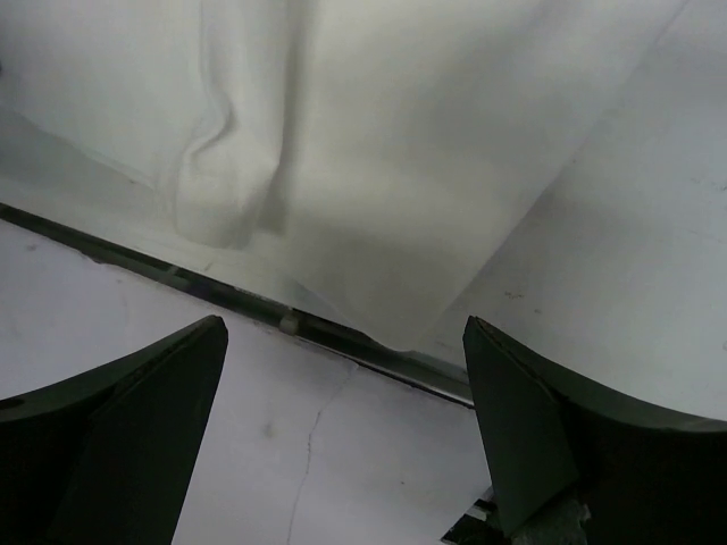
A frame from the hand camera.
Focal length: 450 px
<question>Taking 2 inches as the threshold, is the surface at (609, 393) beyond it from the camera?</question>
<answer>yes</answer>
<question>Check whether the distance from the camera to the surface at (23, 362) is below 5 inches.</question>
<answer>no</answer>
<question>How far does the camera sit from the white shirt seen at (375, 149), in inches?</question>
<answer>about 5.8 inches</answer>
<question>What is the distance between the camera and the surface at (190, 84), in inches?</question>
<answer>about 5.9 inches</answer>
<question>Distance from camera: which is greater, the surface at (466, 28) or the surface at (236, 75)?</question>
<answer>the surface at (236, 75)</answer>
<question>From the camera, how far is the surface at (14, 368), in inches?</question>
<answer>about 11.3 inches</answer>
